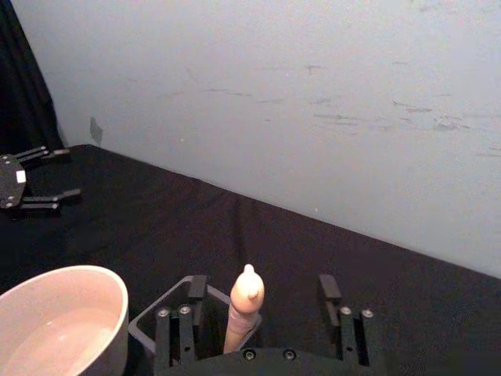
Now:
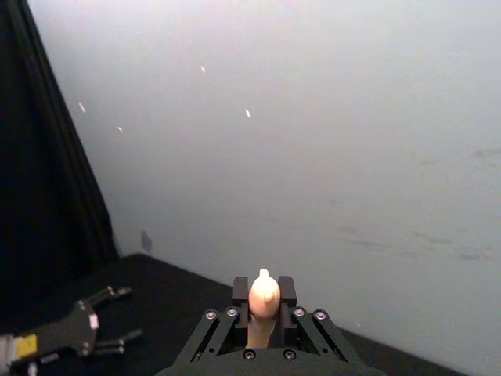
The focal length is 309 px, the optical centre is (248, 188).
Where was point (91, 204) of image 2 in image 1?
[28, 84]
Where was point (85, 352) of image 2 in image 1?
[9, 205]
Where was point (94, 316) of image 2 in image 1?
[22, 173]
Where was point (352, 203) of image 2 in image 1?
[331, 68]
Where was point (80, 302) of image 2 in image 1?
[5, 157]
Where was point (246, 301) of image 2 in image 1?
on the gripper
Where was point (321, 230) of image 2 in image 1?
[291, 104]
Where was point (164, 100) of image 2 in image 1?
out of view
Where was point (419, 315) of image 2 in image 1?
[381, 195]
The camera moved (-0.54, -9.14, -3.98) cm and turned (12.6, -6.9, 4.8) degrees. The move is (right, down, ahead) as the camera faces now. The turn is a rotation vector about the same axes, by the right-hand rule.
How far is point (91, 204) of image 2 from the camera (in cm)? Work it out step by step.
Same point in image 1: (28, 84)
Lens distortion: small
With the camera's turn undone = (28, 84) rotated by (-12.6, 6.9, -4.8) degrees = (83, 175)
Disparity in y = 175 - 204 = -29 px
Pixels from centre = 175 - 188 = -13 px
Depth = (focal length · move down - pixels from centre · move ahead) / disparity = (309 · (-9.14) - (-13) · (-3.98)) / (-29) = (-2824.26 - 51.74) / (-29) = -2876 / (-29) = 99.2 cm
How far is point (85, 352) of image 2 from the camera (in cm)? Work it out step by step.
Same point in image 1: (9, 205)
Lens distortion: small
With the camera's turn undone = (9, 205) rotated by (-12.6, 6.9, -4.8) degrees = (60, 289)
Disparity in y = 289 - 352 = -63 px
Pixels from centre = 289 - 188 = 101 px
Depth = (focal length · move down - pixels from centre · move ahead) / disparity = (309 · (-9.14) - 101 · (-3.98)) / (-63) = (-2824.26 - (-401.98)) / (-63) = -2422.28 / (-63) = 38.4 cm
